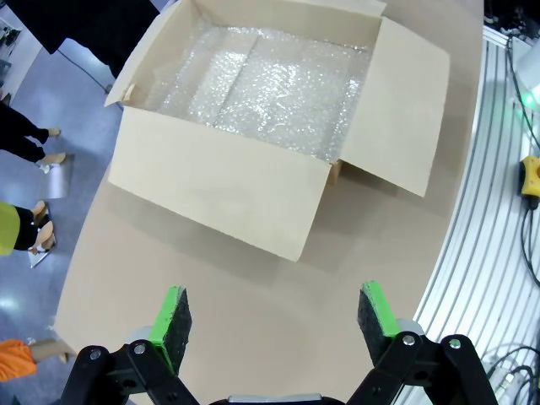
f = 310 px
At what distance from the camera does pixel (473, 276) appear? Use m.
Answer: 0.49
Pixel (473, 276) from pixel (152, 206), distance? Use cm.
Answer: 61
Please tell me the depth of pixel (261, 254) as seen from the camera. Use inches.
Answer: 18
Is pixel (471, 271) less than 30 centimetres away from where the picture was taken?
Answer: no
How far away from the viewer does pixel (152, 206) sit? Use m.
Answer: 0.50
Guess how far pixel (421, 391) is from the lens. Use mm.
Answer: 462
